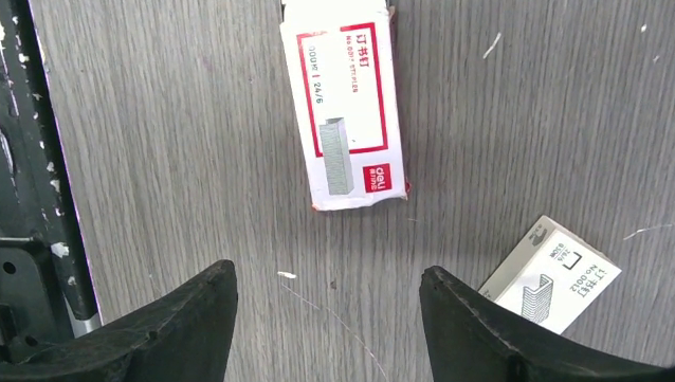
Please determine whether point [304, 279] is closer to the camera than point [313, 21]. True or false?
False
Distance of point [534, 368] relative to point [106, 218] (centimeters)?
About 19.4 centimetres, straight-line.
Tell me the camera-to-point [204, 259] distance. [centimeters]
About 20.6 centimetres from the camera.
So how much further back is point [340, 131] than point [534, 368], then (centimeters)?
Estimated 10.1 centimetres.
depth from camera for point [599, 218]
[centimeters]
Roughly 18.2 centimetres.
